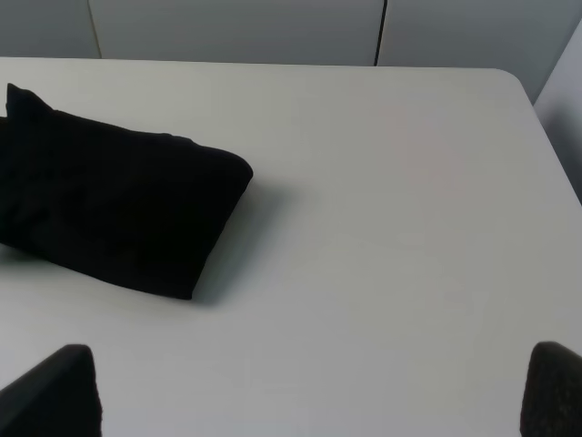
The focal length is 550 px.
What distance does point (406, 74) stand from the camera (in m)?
0.678

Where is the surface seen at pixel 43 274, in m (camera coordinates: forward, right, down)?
(0.446, -0.199, 0.044)

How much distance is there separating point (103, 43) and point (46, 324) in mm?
484

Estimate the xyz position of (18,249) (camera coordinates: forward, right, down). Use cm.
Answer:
(46.1, -22.6, 2.5)

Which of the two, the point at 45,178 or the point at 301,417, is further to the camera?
the point at 45,178

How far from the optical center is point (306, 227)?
49.5 centimetres

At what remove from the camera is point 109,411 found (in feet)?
1.222

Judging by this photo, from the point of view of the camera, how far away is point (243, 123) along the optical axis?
594 millimetres

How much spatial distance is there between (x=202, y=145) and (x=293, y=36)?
268mm

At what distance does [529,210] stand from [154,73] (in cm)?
43.5

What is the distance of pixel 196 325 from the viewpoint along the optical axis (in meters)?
0.421

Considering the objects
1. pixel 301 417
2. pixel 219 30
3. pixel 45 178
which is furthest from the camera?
pixel 219 30

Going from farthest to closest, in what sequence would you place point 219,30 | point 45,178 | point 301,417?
1. point 219,30
2. point 45,178
3. point 301,417

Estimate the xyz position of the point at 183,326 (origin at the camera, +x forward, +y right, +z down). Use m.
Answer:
(0.420, -0.083, 0.080)

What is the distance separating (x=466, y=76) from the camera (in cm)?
68.0

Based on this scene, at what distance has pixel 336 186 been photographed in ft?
1.750

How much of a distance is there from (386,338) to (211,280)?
0.479ft

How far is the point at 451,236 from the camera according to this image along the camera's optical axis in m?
0.497

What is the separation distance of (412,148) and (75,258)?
343mm

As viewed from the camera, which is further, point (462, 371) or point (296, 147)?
point (296, 147)

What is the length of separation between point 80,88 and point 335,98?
28.4 cm

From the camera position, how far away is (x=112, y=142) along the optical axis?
1.812 ft

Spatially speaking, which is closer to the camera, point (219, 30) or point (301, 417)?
point (301, 417)
